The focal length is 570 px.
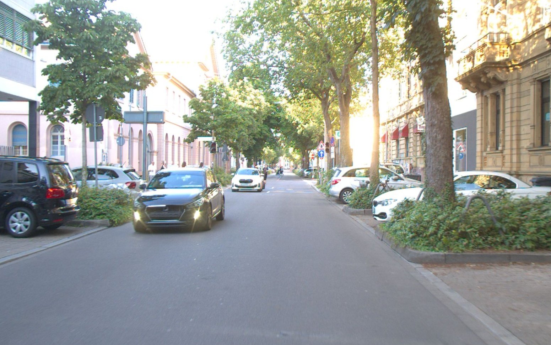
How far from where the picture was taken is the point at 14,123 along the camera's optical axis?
123 feet

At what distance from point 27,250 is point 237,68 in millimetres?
26883

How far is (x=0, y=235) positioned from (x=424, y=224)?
29.4 ft

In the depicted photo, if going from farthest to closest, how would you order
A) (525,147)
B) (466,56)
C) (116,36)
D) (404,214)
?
1. (466,56)
2. (525,147)
3. (116,36)
4. (404,214)

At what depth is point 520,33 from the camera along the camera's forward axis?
69.0 ft

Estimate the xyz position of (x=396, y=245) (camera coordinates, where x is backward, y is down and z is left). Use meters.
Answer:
(-10.50, 1.27, -2.22)

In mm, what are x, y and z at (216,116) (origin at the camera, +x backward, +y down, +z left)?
(-54778, -5042, 5605)

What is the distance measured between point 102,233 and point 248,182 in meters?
21.1

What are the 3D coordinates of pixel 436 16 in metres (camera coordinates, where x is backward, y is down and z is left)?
(-9.77, -2.56, -2.77)

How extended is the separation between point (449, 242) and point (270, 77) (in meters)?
29.6

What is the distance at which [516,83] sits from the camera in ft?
69.5

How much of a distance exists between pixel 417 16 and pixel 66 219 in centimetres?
830

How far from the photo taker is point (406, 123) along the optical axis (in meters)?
40.6

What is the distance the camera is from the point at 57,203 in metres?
12.7

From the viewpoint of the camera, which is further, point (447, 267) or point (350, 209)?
point (350, 209)

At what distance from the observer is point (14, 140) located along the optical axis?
123ft

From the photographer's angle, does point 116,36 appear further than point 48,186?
Yes

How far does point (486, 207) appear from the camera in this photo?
10.4 meters

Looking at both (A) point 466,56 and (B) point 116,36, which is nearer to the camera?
(B) point 116,36

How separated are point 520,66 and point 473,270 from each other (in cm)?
1489

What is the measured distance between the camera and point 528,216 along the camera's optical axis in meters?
9.91

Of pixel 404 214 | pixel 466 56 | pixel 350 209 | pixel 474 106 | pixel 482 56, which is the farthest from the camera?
pixel 474 106

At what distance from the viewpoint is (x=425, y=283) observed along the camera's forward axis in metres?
7.54
